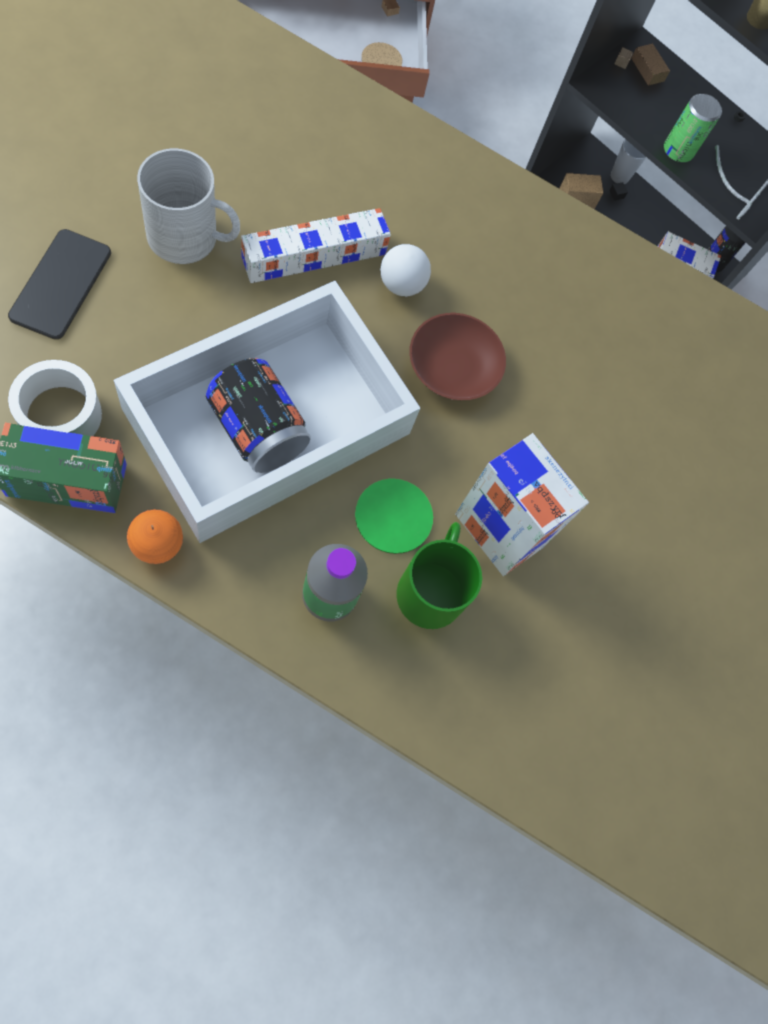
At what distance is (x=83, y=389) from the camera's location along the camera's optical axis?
1.102 m

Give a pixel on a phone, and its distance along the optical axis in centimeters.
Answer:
[59,284], 116.1 centimeters

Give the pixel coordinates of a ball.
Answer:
(405, 270)

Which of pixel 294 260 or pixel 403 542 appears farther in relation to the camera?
pixel 294 260

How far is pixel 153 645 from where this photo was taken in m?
1.710

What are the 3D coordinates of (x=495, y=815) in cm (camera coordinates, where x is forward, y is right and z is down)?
(103.9, 12.7, 34.6)

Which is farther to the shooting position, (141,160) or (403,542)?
(141,160)

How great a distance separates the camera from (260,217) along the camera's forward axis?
1248 mm

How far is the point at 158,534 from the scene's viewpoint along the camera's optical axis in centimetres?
102.1

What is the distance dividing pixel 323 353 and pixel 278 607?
0.343 m

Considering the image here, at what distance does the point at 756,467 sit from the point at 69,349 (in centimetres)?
91.1

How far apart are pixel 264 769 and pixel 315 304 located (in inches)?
35.75

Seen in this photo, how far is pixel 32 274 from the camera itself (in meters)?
1.160

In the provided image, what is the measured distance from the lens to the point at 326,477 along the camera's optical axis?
113.4 cm

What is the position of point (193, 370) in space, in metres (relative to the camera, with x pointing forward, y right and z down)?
(1.113, -0.232, -0.173)

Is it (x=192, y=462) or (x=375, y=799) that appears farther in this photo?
(x=375, y=799)

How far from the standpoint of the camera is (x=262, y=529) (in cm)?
109.9

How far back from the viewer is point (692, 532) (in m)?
1.182

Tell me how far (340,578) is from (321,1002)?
0.965m
